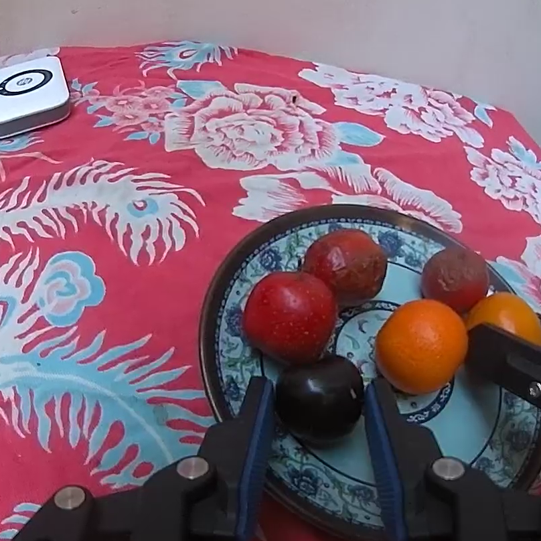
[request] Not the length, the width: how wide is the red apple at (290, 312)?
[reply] 29 millimeters
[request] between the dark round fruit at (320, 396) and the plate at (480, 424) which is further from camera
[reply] the plate
